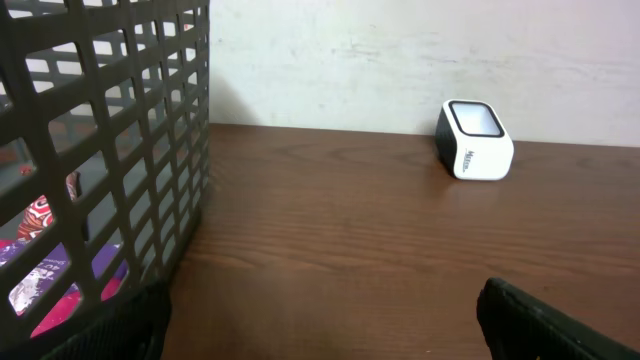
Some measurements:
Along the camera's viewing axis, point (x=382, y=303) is 0.294 meters out.
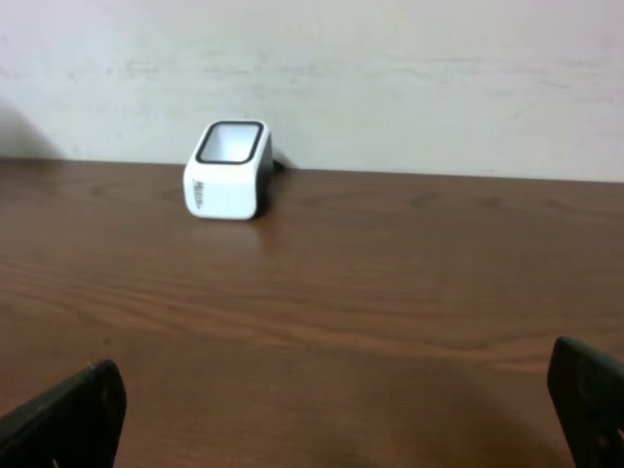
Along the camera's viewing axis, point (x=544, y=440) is 0.249 meters out.
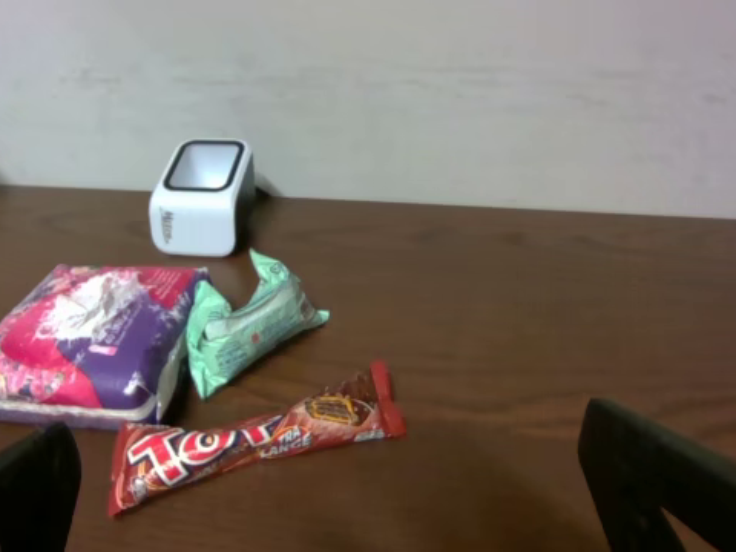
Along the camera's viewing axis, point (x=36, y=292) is 0.328 meters out.
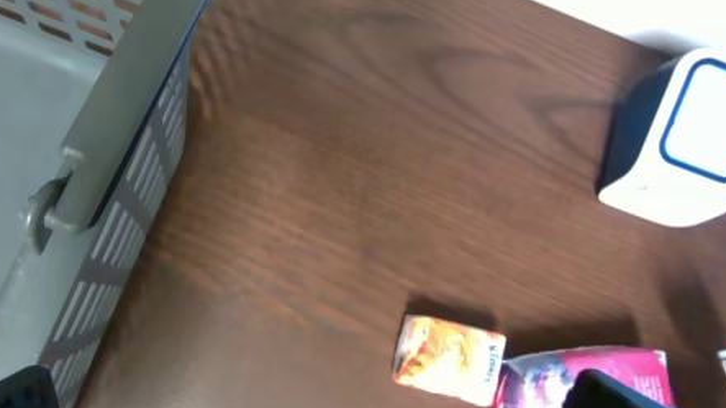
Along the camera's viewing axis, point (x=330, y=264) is 0.427 meters out.
